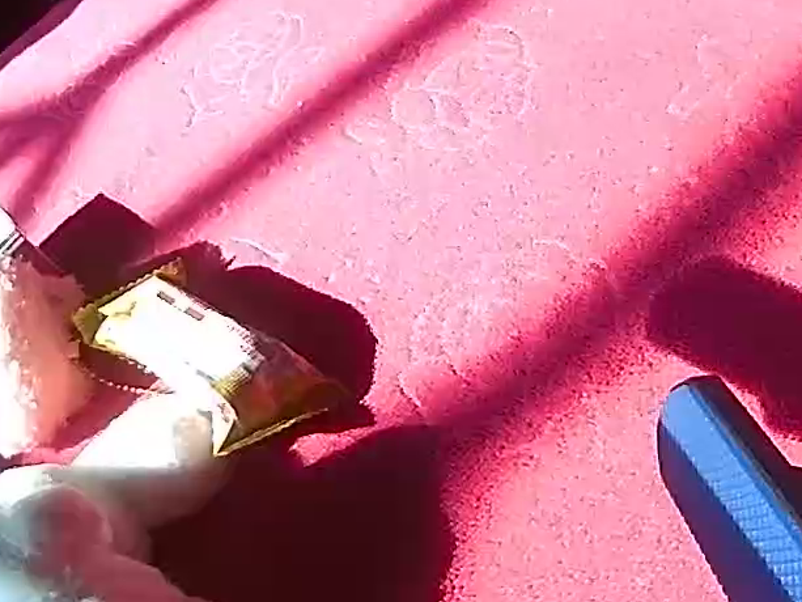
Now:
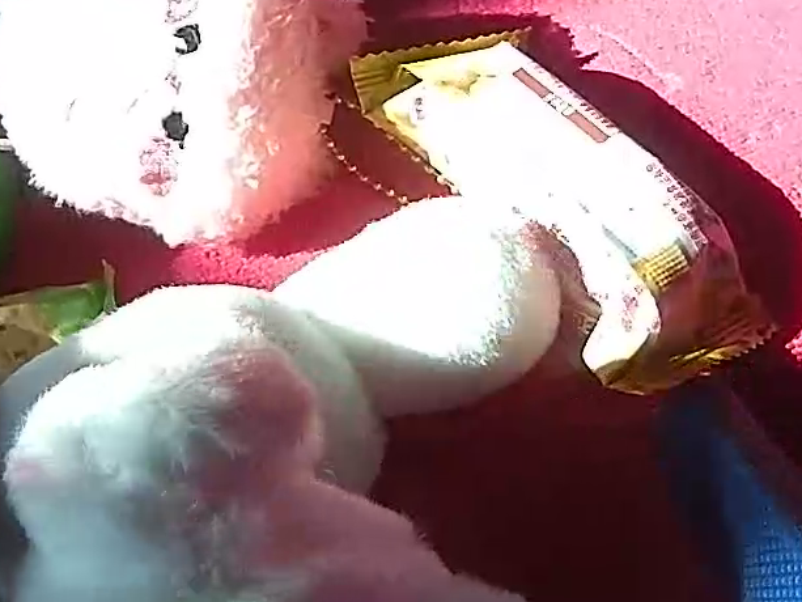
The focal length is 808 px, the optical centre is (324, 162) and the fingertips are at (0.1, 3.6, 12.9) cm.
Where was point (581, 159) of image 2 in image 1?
[190, 336]
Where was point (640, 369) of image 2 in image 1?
[240, 445]
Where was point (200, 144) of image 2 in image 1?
out of view
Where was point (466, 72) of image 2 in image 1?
[129, 303]
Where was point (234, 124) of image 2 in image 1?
[10, 374]
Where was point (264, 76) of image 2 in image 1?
[18, 341]
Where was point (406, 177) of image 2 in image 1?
[131, 376]
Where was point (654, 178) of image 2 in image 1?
[231, 332]
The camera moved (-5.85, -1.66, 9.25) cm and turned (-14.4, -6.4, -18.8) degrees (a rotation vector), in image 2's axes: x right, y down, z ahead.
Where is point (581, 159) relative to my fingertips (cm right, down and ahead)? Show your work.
Same point in image 1: (190, 336)
Lens distortion: small
Corrected for the turn = (190, 336) rotated by (14.4, 6.4, 18.8) degrees = (267, 97)
Parallax in x = 267 − 581 = -314 px
Pixels from centre = 267 − 324 = -57 px
Depth = (focal length × move right − pixels from centre × move ahead) ÷ parallax = (808 × (-5.85) − (-57) × 9.25) ÷ (-314) = (-4726.8 − (-527.25)) ÷ (-314) = -4199.55 ÷ (-314) = 13.4 cm
Right of the camera = (x − centre x) × depth ÷ focal length = (581 − 324) × 13.4 ÷ 808 = 4.3 cm
Down from the camera = (y − centre y) × depth ÷ focal length = (159 − 162) × 13.4 ÷ 808 = 0.0 cm
Offset = (right, down, depth) − fingertips = (4.3, 0.0, 13.4) − (0.1, 3.6, 12.9) = (4.2, -3.6, 0.5) cm
Between the fingers? no
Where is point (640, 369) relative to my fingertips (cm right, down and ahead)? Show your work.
Same point in image 1: (240, 445)
Lens distortion: too large to triangulate
Depth ≈ 11.0 cm
Right of the camera ≈ 4.7 cm
Down from the camera ≈ 3.1 cm
Offset = (right, down, depth) − fingertips = (4.7, 3.1, 11.0) − (0.1, 3.6, 12.9) = (4.6, -0.5, -1.9) cm
Between the fingers? maybe
